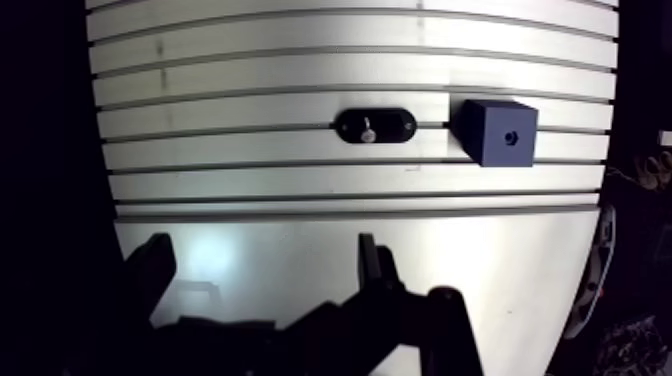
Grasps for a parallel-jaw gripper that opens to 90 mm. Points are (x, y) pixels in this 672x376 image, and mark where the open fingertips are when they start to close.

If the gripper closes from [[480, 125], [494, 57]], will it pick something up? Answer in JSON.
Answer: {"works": false, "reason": "finger_hits_object"}

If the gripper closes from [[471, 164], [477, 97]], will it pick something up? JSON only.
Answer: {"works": true}

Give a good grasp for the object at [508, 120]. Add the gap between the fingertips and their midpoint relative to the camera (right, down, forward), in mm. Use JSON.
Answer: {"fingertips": [[471, 164], [483, 97]], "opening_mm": 89, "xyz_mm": [185, -85, 457]}

